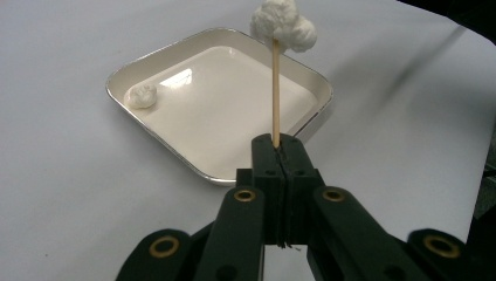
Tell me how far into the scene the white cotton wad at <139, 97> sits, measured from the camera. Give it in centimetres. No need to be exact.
approximately 20 centimetres
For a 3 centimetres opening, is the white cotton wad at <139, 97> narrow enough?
yes
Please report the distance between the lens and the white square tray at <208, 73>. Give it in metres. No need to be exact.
approximately 0.25 metres
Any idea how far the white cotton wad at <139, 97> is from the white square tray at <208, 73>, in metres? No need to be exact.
approximately 0.07 metres
